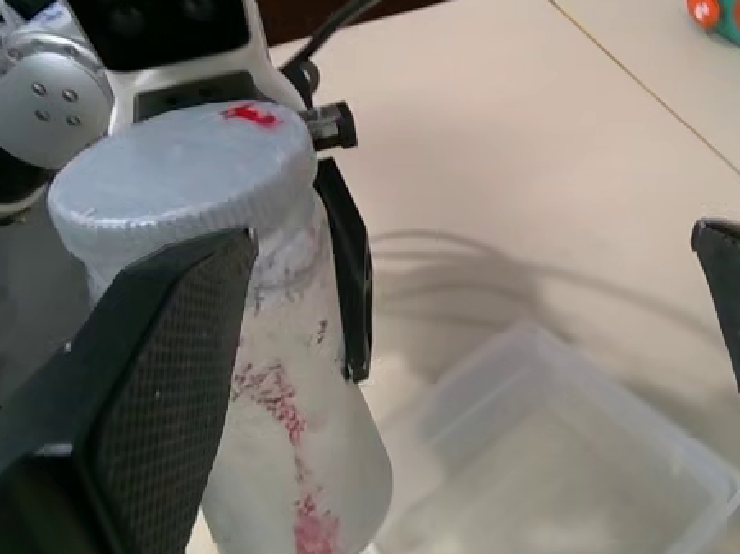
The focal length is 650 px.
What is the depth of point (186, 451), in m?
0.073
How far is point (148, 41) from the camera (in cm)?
17.6
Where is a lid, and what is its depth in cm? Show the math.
Position in the image: (192, 172)
Opposite edges: (49, 207), (314, 154)
Size in the image = √((314 − 49)² + (207 − 154)²) = 270 px
Physical size ≈ 5.1 cm
Depth = focal length × physical size ÷ size in the image = 650 × 5.1 ÷ 270 = 12.3 cm
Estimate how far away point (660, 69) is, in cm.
49.9
